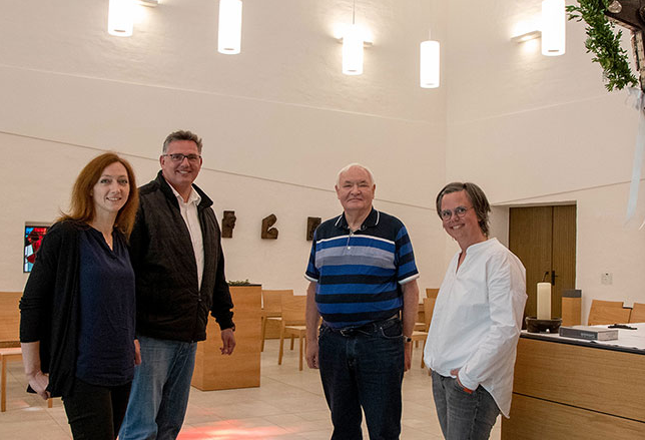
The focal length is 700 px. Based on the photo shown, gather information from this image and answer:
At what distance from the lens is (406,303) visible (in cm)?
323

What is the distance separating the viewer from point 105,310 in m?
2.35

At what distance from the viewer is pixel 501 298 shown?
2.36 meters

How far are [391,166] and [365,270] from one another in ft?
29.0

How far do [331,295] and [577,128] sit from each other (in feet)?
26.4

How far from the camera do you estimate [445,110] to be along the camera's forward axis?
491 inches

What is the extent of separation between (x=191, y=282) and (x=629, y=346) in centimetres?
177

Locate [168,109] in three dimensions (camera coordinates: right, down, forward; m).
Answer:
(-2.14, -1.54, 9.99)

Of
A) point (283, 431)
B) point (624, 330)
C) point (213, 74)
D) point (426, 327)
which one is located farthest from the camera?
point (213, 74)

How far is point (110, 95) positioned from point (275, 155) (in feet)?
8.31

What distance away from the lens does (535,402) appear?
2541 mm

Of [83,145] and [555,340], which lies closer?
[555,340]

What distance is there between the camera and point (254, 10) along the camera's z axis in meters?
10.7

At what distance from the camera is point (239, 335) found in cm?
670

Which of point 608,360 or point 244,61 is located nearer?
point 608,360

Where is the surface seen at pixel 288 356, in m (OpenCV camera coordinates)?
(-0.43, 1.75, 9.01)

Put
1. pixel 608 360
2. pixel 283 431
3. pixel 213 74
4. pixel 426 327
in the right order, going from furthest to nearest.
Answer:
pixel 213 74
pixel 426 327
pixel 283 431
pixel 608 360

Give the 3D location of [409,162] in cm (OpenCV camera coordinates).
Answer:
(148, -97, 1200)

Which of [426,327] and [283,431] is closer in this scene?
[283,431]

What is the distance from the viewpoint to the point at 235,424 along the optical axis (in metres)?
5.27

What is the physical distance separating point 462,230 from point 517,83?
925 centimetres

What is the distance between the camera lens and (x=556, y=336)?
252 centimetres

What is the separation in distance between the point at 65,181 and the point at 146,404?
7.01m
